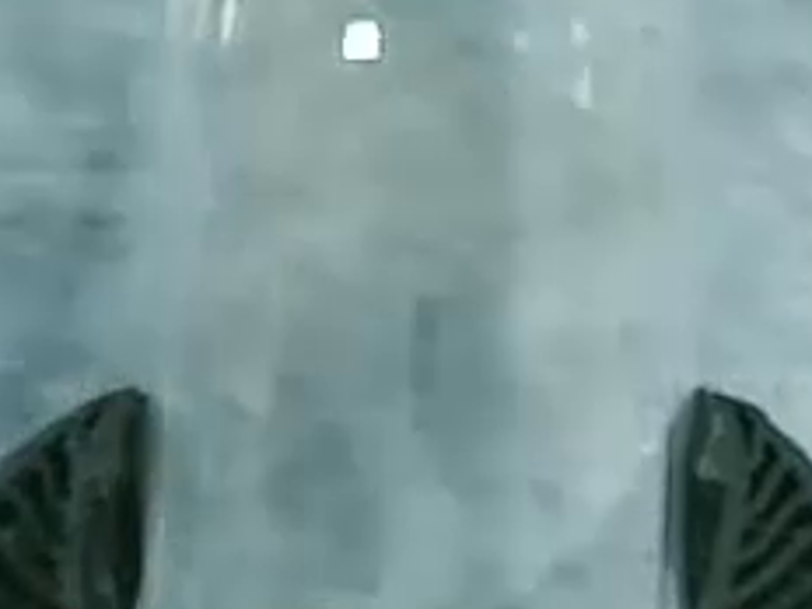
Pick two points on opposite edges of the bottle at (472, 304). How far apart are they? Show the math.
Actual size ≈ 4.5 cm
Endpoints: (158, 287), (676, 316)
Apparent size = sqrt((676 - 158)^2 + (316 - 287)^2) = 519 px
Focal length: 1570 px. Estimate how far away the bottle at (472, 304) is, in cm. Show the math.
Depth = focal length * actual size / apparent size = 1570 * 4.5 / 519 = 13.6 cm
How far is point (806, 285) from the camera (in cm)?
14.6
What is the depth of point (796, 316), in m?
0.146
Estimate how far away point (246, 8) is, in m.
0.135
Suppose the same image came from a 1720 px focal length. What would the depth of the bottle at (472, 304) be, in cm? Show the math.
Depth = focal length * actual size / apparent size = 1720 * 4.5 / 519 = 14.9 cm
